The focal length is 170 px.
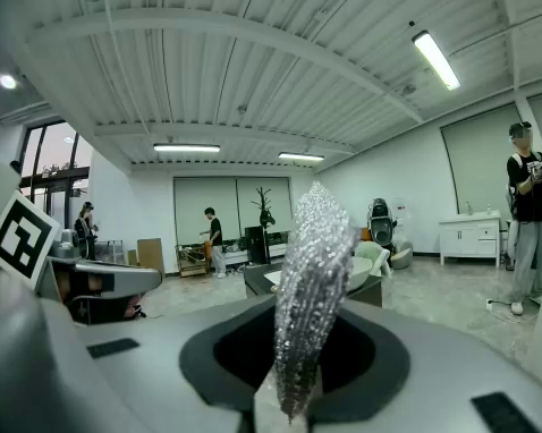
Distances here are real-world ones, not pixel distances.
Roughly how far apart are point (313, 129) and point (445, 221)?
3.027 metres

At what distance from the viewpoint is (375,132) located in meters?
3.186

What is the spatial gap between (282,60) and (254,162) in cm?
342.0

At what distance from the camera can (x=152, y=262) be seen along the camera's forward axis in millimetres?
3862

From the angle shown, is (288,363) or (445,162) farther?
(445,162)

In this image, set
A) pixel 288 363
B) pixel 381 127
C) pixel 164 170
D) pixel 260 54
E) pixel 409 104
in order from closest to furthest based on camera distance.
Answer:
1. pixel 288 363
2. pixel 260 54
3. pixel 409 104
4. pixel 381 127
5. pixel 164 170

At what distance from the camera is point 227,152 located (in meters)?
4.102

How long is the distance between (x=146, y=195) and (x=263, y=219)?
3.234 m

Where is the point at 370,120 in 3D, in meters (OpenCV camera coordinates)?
(1.928, -1.943, 2.767)

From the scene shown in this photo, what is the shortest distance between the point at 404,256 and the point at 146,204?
5737mm

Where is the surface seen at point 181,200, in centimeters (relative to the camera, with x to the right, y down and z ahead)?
(-236.2, -41.8, 439.5)

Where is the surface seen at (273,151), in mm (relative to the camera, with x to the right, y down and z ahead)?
(43, -1671, 4235)

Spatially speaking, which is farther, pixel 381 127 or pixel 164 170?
pixel 164 170

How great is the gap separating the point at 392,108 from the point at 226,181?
172.62 inches

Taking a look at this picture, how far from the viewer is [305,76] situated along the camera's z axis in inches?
71.04

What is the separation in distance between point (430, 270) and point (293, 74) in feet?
11.682

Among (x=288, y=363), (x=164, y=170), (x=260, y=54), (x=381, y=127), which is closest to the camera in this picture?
(x=288, y=363)

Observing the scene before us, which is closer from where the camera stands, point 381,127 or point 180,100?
point 180,100

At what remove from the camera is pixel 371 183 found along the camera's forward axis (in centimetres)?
373.5

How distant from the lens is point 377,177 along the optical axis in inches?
140.98

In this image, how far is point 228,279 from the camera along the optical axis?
3572 millimetres

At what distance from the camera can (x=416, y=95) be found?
183.3 cm

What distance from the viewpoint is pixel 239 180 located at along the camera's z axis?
4.951 metres
